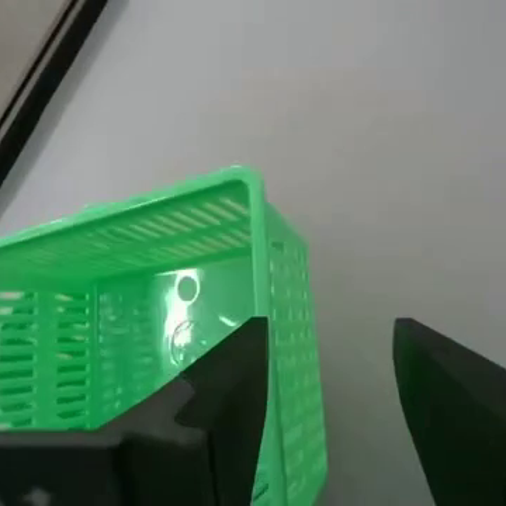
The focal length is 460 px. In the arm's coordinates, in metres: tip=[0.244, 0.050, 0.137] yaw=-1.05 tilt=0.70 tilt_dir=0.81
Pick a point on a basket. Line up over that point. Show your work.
Basket: pixel (113, 290)
Going straight down, the gripper lands at: (373, 376)
Gap right in the picture: about -0.144 m
Gap up in the picture: about 0.048 m
Picture right, in the arm's axes = (cos(yaw), sin(yaw)) = (cos(-1.05), sin(-1.05)) = (0.498, -0.867)
Picture up, in the arm's axes = (-sin(yaw), cos(yaw)) = (0.867, 0.498)
Move = gap right * picture right + gap up * picture up = -0.144 * (0.498, -0.867) + 0.048 * (0.867, 0.498) = (-0.030, 0.149) m
Goal = tip + move = (0.244, 0.050) + (-0.030, 0.149) = (0.214, 0.199) m
Distance to move = sqrt((-0.030)^2 + 0.149^2) = 0.152 m
Lined up to begin with (within 0.02 m)? 0.152 >= 0.02, so no
